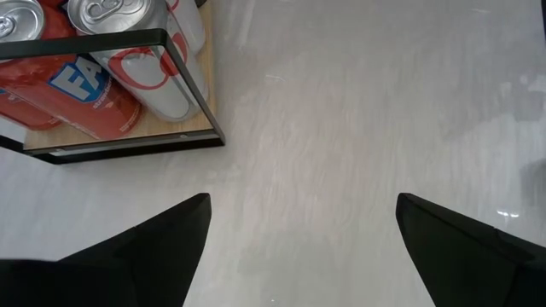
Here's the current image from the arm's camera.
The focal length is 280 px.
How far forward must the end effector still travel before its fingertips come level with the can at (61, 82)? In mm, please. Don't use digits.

Ninety-five millimetres.

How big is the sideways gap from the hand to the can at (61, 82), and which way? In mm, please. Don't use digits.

Left: one hundred fifty-six millimetres.

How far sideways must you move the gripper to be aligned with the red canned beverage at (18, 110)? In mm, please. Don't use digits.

Left: two hundred thirty-three millimetres.

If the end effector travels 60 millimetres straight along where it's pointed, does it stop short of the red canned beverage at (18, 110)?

Yes.

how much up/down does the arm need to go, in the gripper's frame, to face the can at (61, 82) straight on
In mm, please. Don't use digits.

Up: thirty-nine millimetres.

